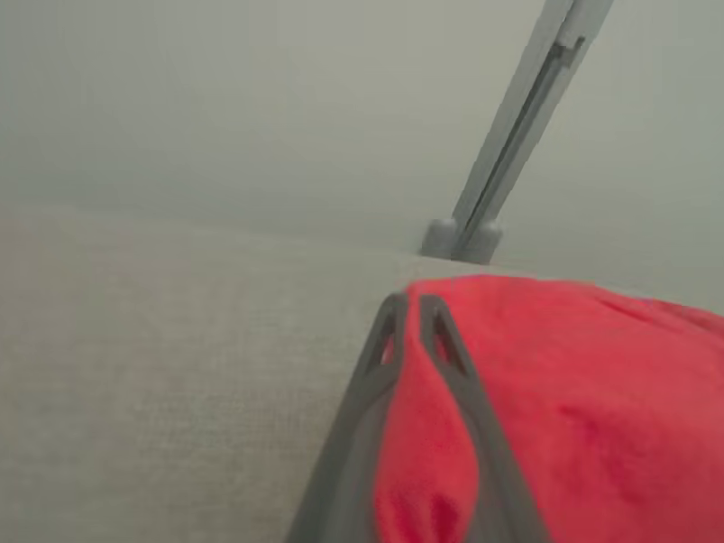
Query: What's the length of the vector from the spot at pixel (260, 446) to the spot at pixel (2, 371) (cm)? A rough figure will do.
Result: 11 cm
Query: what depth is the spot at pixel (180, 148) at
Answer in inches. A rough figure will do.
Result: 21 in
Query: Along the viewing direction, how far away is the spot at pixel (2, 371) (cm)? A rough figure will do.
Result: 20 cm
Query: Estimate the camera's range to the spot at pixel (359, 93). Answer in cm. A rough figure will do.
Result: 49 cm
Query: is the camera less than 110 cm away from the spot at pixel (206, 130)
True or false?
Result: true
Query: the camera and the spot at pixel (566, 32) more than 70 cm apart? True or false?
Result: false
